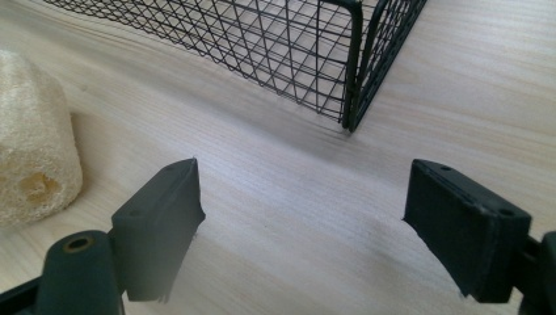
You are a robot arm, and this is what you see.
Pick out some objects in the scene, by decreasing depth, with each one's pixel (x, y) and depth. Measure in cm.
- black wire mesh basket: [331, 58], 18.0 cm
- beige loofah sponge: [41, 173], 13.6 cm

